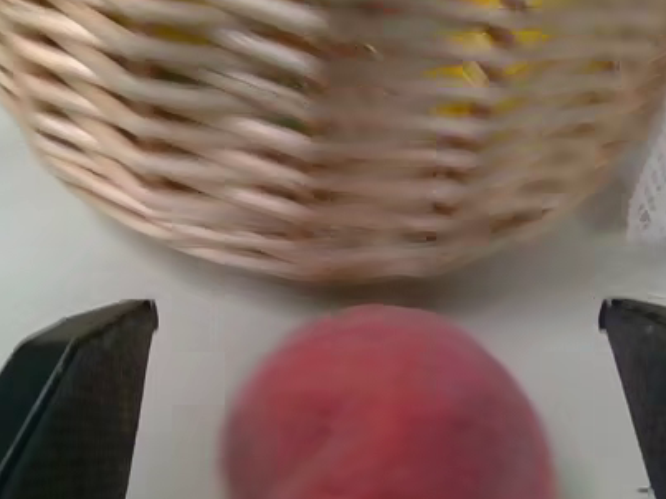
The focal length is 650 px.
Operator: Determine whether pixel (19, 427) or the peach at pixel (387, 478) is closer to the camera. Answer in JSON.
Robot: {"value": "pixel (19, 427)"}
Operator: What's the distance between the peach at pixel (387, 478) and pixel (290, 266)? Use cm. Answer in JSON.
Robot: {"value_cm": 8}
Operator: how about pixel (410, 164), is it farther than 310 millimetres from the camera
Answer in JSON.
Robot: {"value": false}
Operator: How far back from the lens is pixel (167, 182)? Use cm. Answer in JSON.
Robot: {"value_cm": 15}
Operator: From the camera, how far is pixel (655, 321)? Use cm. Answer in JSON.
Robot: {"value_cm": 9}
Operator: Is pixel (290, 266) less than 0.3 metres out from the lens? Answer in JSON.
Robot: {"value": true}
